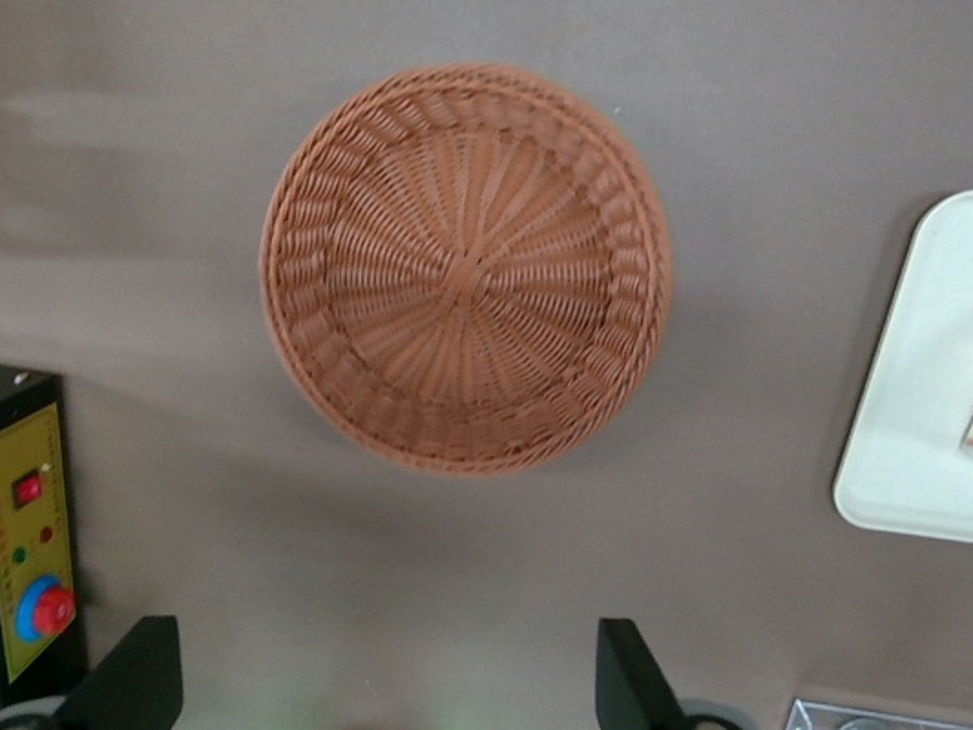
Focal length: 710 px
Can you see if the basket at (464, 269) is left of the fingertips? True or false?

False

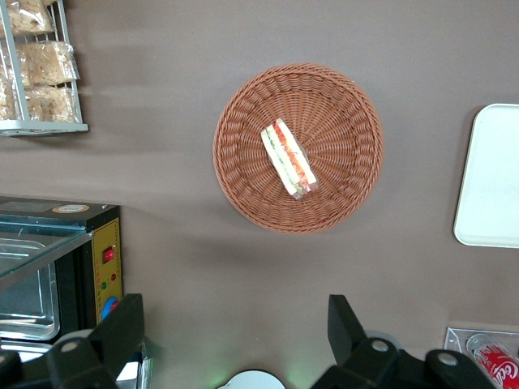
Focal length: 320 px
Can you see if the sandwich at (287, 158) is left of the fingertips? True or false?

False

